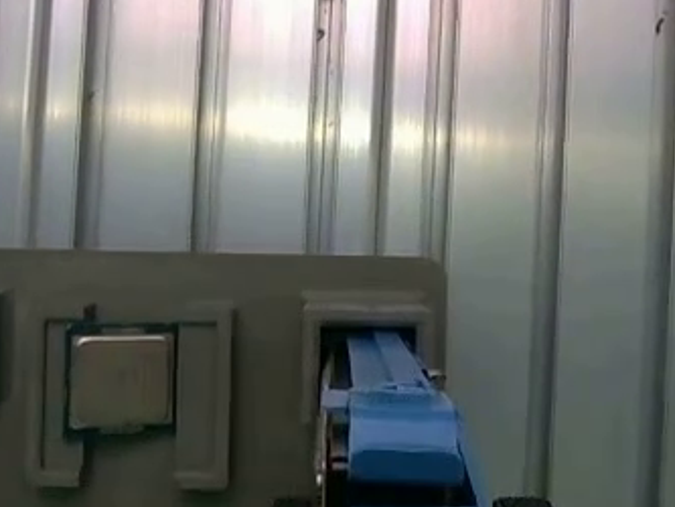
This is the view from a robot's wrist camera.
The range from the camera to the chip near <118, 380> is twenty-six centimetres.
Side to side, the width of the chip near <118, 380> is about three centimetres.
